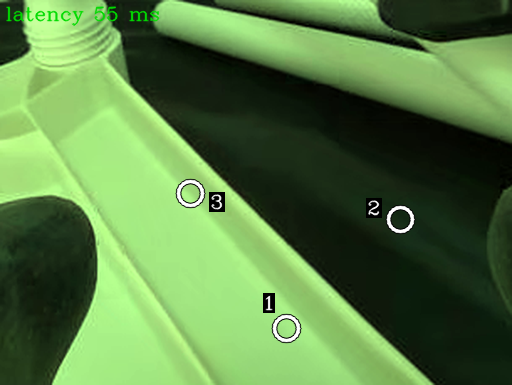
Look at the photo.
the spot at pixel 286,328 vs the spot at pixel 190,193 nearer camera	the spot at pixel 286,328
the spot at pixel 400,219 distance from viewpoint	30 cm
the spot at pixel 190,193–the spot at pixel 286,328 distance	9 cm
